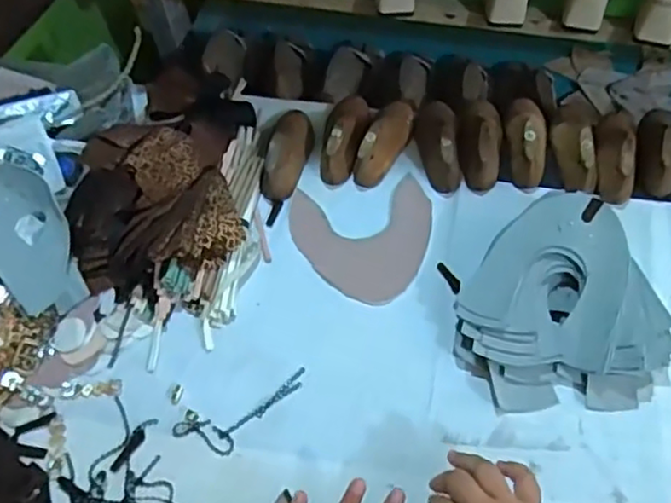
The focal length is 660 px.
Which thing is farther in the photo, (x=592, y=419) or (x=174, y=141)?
(x=174, y=141)

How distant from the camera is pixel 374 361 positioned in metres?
0.678

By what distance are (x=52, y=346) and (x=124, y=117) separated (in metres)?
0.304

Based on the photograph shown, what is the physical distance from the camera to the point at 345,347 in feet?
2.268

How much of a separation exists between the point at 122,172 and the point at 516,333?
46.1 cm

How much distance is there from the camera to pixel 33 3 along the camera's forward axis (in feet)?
3.295

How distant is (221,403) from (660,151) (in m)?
0.561

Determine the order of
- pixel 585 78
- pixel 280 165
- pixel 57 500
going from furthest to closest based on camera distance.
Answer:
pixel 585 78
pixel 280 165
pixel 57 500

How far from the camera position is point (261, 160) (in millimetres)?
805

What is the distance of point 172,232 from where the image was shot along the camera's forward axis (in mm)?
702

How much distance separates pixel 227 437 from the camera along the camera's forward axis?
0.644m

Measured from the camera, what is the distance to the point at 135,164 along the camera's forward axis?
0.748 metres

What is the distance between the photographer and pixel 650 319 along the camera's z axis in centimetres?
62.6

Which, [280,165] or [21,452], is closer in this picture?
[21,452]

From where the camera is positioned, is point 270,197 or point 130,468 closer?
point 130,468

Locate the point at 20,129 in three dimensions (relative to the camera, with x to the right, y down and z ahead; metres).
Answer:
(-0.368, -0.143, 0.792)

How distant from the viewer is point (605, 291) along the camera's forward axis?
0.643 metres

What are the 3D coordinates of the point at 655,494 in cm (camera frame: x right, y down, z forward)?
(29.2, 22.3, 58.9)

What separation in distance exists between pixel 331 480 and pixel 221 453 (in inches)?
4.30

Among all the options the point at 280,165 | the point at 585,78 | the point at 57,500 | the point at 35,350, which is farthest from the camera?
the point at 585,78

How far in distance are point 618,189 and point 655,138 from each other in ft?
0.270

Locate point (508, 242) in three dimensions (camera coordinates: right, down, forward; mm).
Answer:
(184, -10, 694)

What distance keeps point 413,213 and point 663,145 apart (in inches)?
11.69
